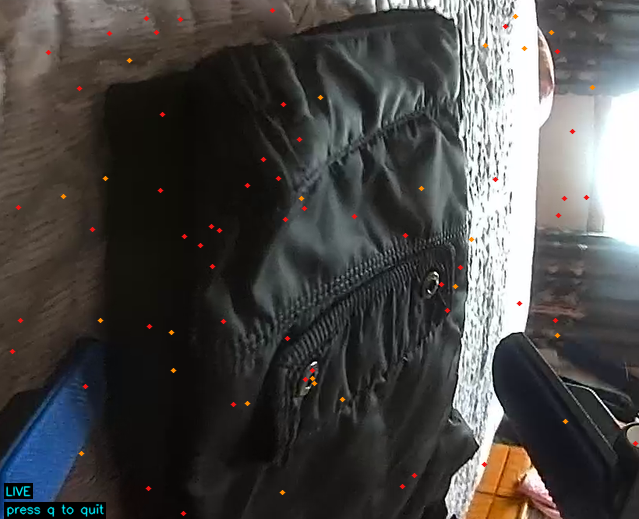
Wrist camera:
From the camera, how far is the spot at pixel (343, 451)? The depth is 18.1 centimeters.
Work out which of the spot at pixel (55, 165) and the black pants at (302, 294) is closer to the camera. The closer one is the spot at pixel (55, 165).
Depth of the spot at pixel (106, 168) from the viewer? It's 11.1 centimeters away.
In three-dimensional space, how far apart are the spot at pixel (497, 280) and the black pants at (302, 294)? I get 62.3 centimeters.
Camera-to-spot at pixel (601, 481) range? Its depth is about 6.5 centimeters.
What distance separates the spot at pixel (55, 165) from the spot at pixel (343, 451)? 14.7 centimeters
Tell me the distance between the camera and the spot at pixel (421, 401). Maybe 23.6 centimeters.
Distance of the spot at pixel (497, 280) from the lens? That's 69.5 centimeters.
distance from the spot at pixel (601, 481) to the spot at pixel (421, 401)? Straight line: 17.4 centimeters.
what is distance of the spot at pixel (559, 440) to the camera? Roughly 8.1 centimeters from the viewpoint.
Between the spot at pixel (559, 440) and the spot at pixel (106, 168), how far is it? 12.0 centimeters
